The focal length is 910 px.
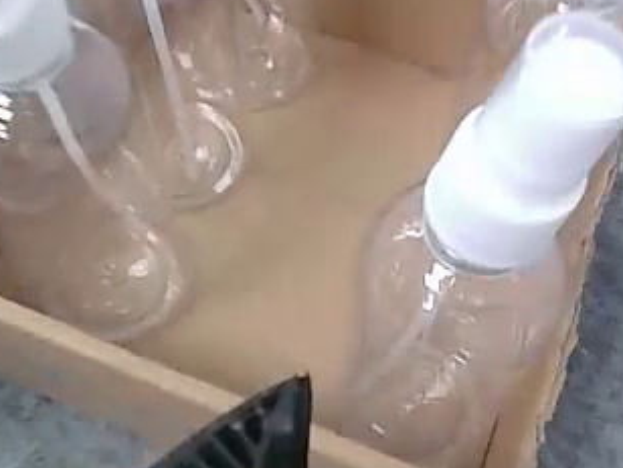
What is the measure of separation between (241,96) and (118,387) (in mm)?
112

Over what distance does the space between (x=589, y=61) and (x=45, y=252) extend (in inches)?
5.88

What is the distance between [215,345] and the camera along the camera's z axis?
0.256 meters

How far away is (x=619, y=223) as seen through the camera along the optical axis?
0.919 feet

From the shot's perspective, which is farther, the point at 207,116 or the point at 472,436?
the point at 207,116

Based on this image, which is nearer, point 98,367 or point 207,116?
point 98,367

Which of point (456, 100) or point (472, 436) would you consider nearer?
point (472, 436)

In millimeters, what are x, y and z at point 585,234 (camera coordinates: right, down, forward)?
(68, 0, 221)

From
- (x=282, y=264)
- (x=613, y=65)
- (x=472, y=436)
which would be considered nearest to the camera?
(x=613, y=65)

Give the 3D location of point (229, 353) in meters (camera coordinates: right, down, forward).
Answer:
(-0.022, 0.033, 0.255)

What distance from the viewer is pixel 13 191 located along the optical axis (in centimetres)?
20.2

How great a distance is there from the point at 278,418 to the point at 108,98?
0.095 metres

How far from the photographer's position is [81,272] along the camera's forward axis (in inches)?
9.43

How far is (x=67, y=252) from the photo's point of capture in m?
0.231

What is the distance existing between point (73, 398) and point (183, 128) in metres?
0.087

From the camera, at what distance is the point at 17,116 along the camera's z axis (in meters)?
0.183

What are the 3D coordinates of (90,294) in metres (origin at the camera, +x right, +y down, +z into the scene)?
(-0.057, 0.016, 0.245)

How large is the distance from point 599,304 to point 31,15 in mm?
181

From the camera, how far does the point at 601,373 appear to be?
25.7 centimetres

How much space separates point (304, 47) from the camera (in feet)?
0.992

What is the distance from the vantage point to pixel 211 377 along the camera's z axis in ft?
0.824

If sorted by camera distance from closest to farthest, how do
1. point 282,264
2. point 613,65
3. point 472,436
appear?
point 613,65 < point 472,436 < point 282,264
